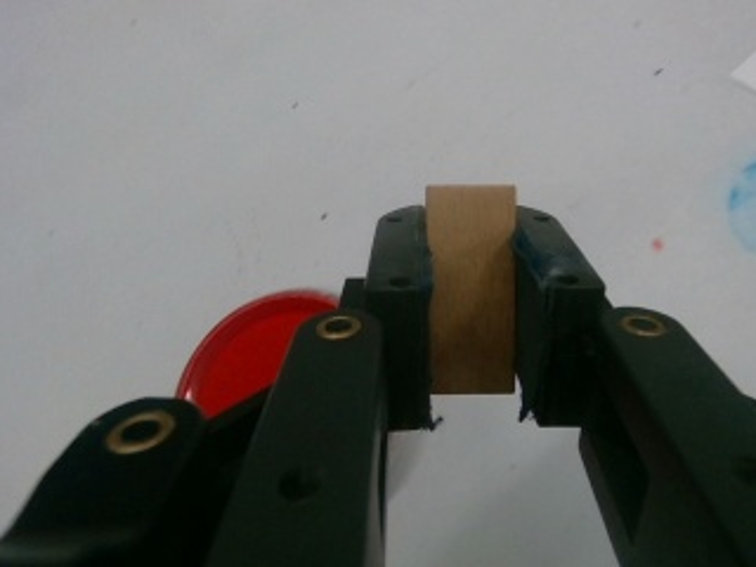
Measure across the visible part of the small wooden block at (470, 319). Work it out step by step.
Physical size ~ 4.0 cm
Edge pixels: (470, 187), (470, 393)
Size in pixels = 393 - 187 = 206 px
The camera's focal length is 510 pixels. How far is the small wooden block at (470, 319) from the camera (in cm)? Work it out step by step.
Distance = focal length * physical size / size in pixels = 510 * 4.0 / 206 = 9.9 cm
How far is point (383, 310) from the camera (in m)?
0.08
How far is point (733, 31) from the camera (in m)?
0.23
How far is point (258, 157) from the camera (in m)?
0.23
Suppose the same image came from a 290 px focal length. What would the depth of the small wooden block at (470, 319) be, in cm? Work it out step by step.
Distance = focal length * physical size / size in pixels = 290 * 4.0 / 206 = 5.6 cm
